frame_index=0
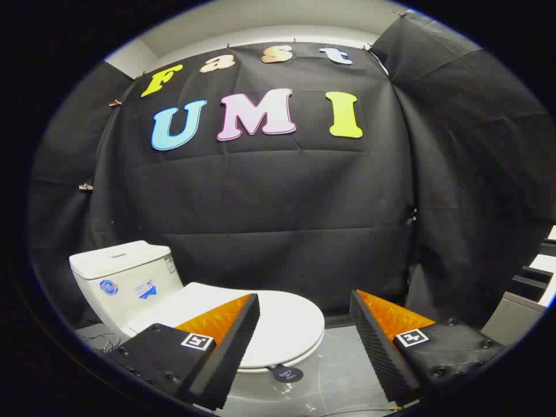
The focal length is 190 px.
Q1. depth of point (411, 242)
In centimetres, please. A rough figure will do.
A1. 73

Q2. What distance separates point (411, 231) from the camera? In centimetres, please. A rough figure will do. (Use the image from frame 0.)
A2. 73

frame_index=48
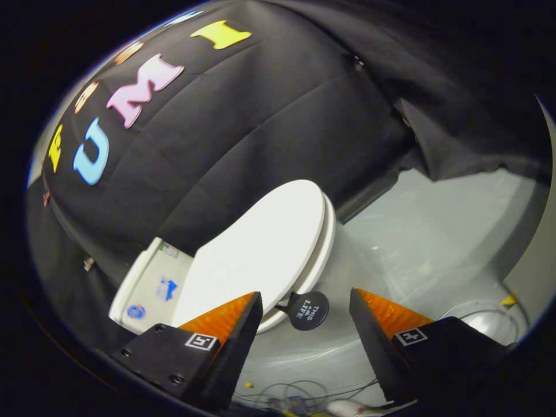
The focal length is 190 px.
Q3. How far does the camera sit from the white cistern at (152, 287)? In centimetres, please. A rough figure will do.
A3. 33

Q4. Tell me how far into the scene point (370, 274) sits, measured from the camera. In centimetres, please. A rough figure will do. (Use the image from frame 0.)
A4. 74

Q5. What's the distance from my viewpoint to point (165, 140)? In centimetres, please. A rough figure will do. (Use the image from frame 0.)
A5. 78

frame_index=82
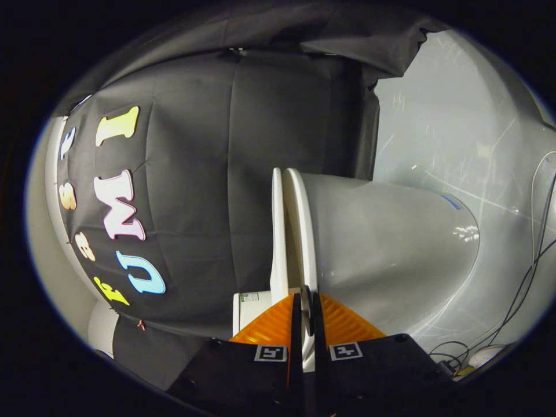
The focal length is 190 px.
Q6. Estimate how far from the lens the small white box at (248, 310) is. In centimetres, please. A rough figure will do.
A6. 44

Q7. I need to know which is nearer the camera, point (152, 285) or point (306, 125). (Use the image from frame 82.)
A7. point (306, 125)

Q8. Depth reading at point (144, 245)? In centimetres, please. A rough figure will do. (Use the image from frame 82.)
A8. 73

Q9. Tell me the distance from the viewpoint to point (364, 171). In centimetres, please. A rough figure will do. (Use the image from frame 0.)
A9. 75

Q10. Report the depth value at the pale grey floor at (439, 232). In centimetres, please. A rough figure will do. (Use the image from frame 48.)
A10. 40

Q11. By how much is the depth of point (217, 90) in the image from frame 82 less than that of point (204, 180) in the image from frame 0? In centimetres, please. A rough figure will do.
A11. 24

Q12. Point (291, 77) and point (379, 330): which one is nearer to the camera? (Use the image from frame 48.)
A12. point (379, 330)

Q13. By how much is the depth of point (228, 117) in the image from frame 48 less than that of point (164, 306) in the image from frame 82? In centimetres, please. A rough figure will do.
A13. 29

